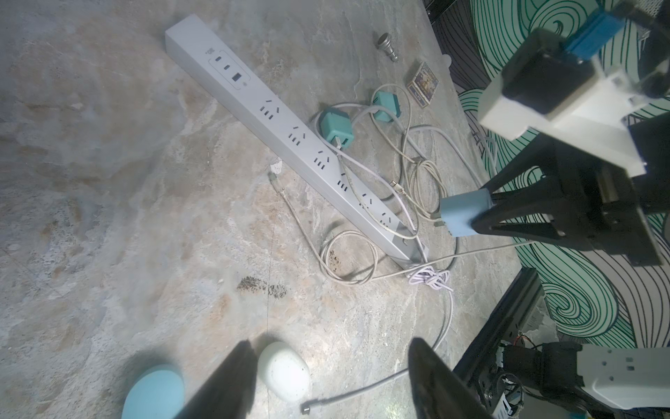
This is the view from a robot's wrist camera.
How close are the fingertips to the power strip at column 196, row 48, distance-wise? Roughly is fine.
31 cm
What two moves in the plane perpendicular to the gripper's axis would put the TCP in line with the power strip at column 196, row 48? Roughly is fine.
15 cm left, 12 cm up
